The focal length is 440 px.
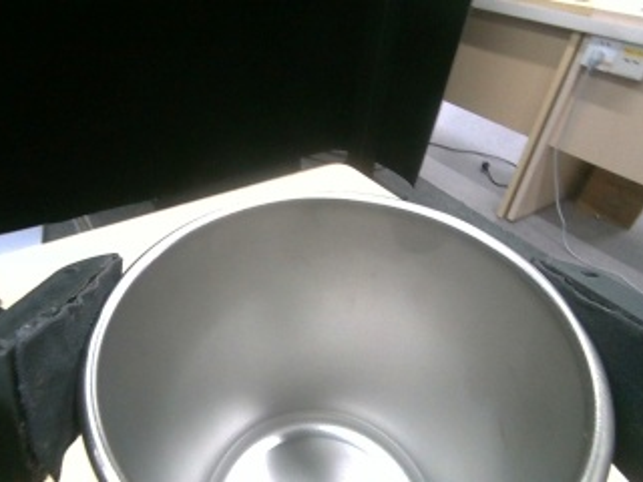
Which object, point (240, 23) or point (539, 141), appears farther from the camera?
point (539, 141)

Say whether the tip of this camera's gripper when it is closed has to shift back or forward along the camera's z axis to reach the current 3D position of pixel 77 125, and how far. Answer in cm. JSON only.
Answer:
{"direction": "forward", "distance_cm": 63.3}

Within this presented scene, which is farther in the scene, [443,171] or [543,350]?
[443,171]

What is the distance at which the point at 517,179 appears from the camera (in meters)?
1.70

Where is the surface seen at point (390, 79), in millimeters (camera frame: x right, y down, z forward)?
(203, -483, 1329)

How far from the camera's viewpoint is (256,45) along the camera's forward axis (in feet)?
2.95

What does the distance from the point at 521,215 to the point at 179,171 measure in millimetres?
1403

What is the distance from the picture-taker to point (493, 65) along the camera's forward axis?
64.93 inches

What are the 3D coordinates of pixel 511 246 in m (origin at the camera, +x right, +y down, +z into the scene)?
(0.688, 0.019, 1.670)

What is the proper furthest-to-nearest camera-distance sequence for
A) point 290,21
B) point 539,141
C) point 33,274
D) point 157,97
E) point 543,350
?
point 539,141 > point 290,21 > point 157,97 > point 33,274 > point 543,350

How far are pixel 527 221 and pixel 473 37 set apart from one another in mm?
738

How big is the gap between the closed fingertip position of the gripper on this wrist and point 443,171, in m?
2.08

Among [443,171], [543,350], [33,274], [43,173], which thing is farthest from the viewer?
[443,171]

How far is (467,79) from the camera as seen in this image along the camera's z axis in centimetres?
175.4

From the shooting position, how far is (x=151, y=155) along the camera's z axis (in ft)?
2.88

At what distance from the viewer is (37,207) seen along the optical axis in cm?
77.3

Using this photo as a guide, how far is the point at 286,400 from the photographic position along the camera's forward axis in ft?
0.37

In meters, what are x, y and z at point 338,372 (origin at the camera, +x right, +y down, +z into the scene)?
(0.004, 0.034, 0.114)

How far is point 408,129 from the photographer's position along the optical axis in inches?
58.74

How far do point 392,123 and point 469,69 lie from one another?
51.5 centimetres

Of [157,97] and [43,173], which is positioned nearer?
[43,173]

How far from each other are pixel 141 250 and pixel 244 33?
59.9 cm

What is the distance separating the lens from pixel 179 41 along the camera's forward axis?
789 mm

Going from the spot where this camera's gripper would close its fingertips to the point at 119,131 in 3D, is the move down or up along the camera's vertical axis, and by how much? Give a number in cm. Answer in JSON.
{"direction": "up", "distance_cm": 21.7}

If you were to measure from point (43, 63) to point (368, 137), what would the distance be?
0.97 metres

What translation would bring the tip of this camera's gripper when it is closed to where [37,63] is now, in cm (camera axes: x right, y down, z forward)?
(-45.4, -29.3, 54.2)

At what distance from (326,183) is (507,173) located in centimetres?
177.2
